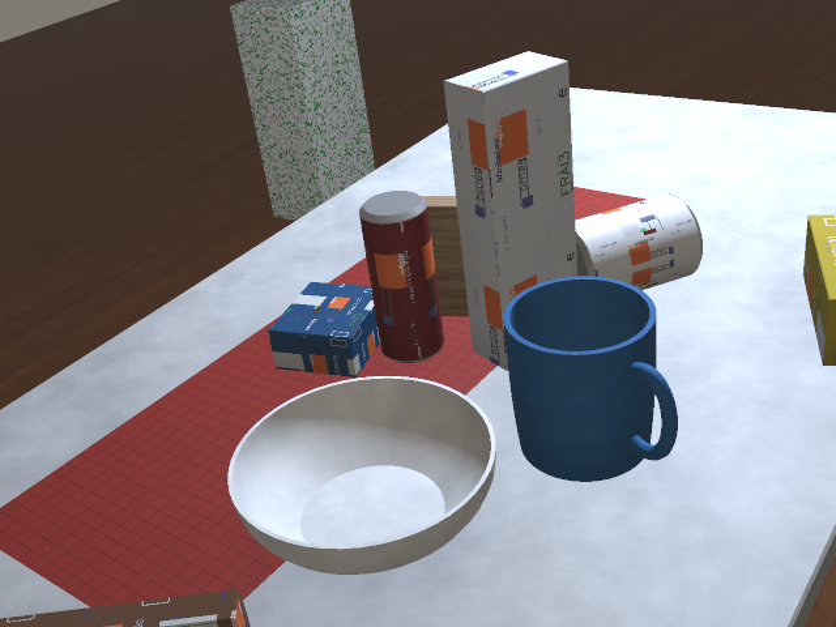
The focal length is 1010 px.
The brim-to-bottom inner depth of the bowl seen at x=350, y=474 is 2.0 inches.
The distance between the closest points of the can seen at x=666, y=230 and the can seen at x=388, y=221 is 4.6 inches.
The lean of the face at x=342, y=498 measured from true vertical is 90 deg.
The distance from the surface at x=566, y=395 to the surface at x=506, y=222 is 6.2 inches.
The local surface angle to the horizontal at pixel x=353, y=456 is 35 deg.
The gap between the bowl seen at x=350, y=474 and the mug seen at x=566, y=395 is 1.0 inches.
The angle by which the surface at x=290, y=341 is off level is 90 deg.
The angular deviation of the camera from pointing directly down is 60 deg.
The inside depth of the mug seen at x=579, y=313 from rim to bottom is 4.0 inches.
